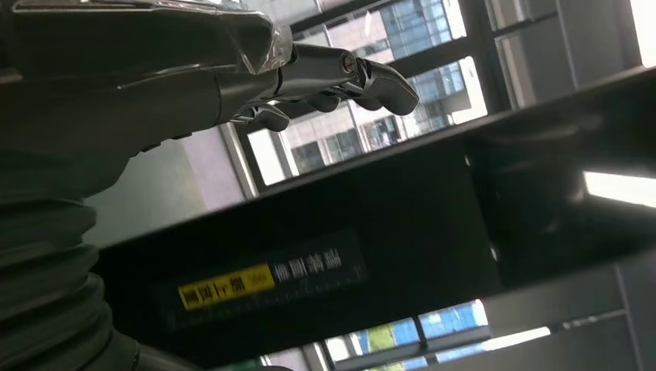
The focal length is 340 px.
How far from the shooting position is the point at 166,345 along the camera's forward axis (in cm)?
33.7
